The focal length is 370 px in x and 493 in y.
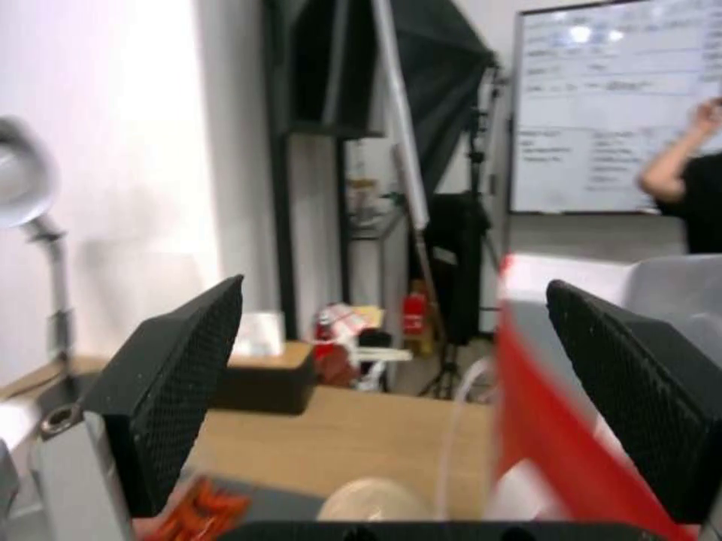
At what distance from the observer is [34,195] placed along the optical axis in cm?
54.0

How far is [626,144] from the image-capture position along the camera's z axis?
6.946 ft

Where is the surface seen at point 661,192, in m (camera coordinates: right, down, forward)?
(1.194, -0.230, 1.442)

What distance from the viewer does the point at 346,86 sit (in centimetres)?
103.3

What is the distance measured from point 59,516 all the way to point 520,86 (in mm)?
2491

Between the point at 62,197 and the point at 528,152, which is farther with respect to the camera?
the point at 528,152

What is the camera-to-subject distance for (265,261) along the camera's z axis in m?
0.961

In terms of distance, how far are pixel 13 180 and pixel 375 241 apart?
134.9 cm

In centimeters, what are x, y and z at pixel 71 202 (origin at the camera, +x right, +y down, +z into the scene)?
(-67.4, -11.7, 83.6)

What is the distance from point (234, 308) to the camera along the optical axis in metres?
0.115

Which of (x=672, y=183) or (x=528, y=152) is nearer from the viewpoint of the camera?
(x=672, y=183)

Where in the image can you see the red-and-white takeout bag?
(557, 421)

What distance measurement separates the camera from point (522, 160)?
7.393 feet

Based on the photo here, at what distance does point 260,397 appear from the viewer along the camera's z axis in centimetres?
70.4

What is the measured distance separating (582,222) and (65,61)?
8.822 feet

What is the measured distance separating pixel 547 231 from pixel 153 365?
2.761m

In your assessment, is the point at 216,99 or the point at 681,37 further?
the point at 681,37

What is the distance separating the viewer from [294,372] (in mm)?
681
